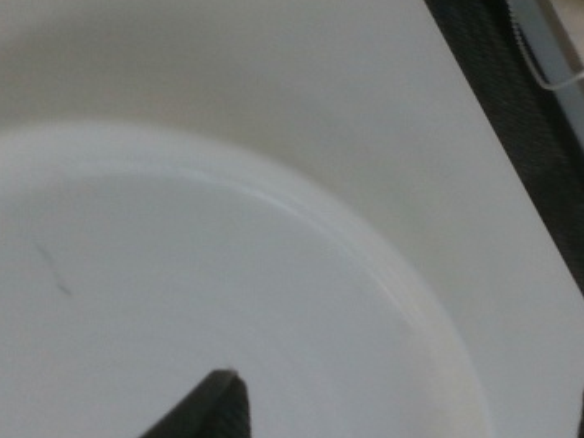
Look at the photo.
> If I'm looking through this camera, how far away is the white bowl at <94, 325>?
About 19.9 centimeters
> Quick one: depth of point <431, 84>?
About 18.9 centimeters
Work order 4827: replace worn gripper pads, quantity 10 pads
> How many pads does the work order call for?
10 pads
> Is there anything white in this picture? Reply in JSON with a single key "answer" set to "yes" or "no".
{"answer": "yes"}
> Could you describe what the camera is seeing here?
This is a blurry close-up of a round white dish, like a plate or bowl, on a pale surface. A dark gripper tip pokes in at the bottom edge. In the top right corner there is a dark strip, with something grey and a thin pale cord beyond it.
> Now find how far point <492, 232> is from point <431, 84>.
About 4.3 centimeters
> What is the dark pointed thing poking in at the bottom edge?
A gripper fingertip
